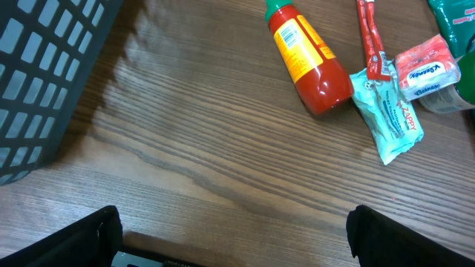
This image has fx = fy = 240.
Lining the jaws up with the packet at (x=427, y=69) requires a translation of 8.9 inches right and 0.7 inches up.
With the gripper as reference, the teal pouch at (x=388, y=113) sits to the right.
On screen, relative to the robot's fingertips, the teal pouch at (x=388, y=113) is higher.
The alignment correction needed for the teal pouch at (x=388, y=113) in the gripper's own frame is 7.7 inches right and 1.6 inches down.
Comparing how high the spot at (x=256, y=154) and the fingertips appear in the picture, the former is higher.
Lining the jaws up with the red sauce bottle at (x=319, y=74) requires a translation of 3.8 inches right and 0.4 inches up.
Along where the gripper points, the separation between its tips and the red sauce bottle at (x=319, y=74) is 8.5 inches.
